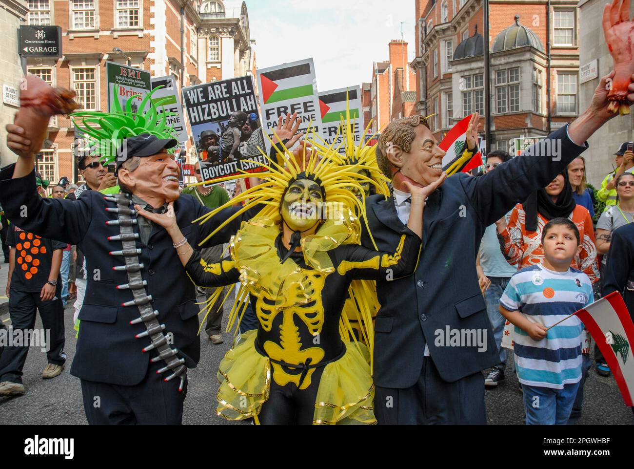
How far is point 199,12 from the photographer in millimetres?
39594

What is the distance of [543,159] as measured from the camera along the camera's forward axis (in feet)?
7.06

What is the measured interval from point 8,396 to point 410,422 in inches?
161

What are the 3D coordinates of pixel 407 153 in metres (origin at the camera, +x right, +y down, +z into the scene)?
(0.45, -0.40, 2.47)

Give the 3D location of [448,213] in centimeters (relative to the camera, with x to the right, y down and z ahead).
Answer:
(63, -10, 237)

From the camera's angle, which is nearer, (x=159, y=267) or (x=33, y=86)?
(x=33, y=86)

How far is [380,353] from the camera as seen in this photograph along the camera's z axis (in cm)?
236

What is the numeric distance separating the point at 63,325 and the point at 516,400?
15.0 ft

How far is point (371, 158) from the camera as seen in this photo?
359 cm

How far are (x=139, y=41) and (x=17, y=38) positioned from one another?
16868 millimetres

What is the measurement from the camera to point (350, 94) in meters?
7.09

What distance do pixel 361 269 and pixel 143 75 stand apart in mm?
6906

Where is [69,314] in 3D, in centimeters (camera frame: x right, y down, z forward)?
(-409, 132, 816)

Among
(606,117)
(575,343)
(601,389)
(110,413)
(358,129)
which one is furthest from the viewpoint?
(358,129)

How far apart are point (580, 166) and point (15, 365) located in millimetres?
5913

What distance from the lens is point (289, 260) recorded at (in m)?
2.46

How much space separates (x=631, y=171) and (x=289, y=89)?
3.66 meters

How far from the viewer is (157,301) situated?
2.57 meters

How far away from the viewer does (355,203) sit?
2693 millimetres

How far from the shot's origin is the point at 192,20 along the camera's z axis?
35.2 metres

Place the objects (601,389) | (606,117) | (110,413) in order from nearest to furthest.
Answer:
(606,117) < (110,413) < (601,389)

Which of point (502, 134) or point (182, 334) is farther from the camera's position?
point (502, 134)

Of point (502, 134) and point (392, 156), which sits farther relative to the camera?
point (502, 134)
